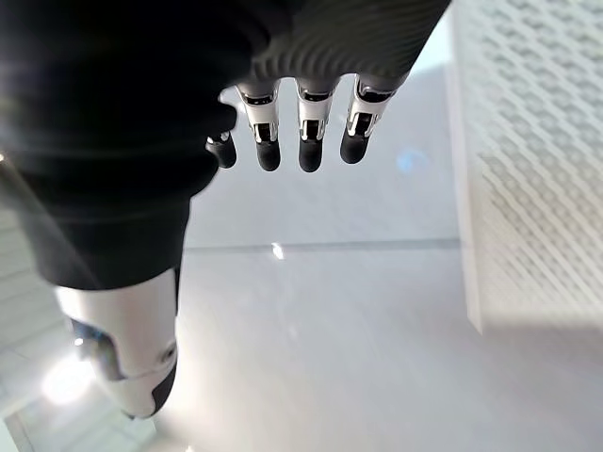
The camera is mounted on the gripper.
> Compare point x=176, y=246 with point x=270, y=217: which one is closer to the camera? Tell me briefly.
Point x=176, y=246.
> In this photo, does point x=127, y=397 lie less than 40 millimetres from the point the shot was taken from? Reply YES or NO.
NO
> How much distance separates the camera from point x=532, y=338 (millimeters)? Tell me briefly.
It's roughly 649 millimetres from the lens.
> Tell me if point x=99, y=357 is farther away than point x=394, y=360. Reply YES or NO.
NO
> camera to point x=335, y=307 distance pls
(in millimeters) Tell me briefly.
Estimated at 943 millimetres.
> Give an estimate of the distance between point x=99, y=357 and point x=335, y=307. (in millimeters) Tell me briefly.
Straight line: 920 millimetres.
